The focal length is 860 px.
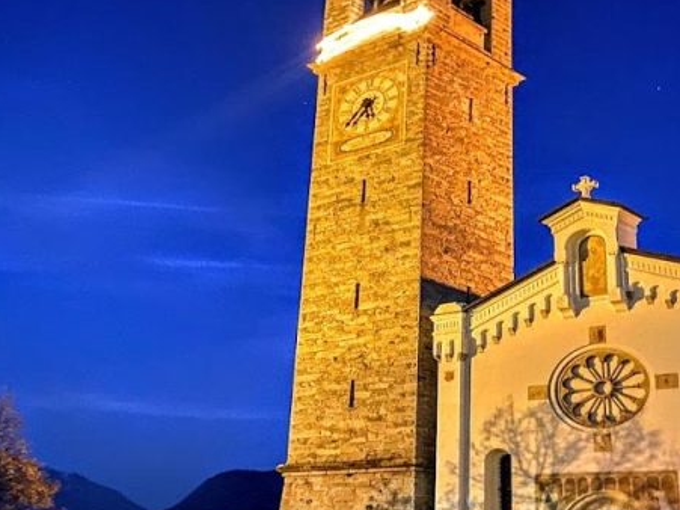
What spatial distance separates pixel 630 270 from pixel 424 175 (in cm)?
685

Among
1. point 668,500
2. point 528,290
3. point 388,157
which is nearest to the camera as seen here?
point 668,500

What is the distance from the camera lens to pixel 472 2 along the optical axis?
2987cm

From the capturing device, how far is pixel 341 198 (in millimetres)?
26229

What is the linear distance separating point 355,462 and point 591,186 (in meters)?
9.46

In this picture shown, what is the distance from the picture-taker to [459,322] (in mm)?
22439

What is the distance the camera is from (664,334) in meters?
19.3

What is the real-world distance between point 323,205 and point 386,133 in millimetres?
2948

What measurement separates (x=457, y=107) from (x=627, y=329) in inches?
382

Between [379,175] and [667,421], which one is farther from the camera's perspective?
[379,175]

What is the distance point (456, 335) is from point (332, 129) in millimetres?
8688

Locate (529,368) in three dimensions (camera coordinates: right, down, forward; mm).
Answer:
(4704, 2802, 21111)

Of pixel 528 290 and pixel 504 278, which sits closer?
pixel 528 290

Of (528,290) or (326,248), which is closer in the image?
(528,290)

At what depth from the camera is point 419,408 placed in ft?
74.1

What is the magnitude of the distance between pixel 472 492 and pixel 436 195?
8.53 meters

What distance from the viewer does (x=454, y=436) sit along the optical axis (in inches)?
843

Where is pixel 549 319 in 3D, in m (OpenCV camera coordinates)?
(5.20, 1.58, 21.16)

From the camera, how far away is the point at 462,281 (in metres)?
25.0

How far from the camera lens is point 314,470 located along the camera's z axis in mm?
23640

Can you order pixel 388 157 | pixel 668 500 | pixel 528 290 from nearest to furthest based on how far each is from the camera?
pixel 668 500
pixel 528 290
pixel 388 157

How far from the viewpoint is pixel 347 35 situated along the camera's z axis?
28432mm

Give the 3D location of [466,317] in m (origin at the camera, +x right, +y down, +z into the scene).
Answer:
(3.34, 1.63, 22.51)
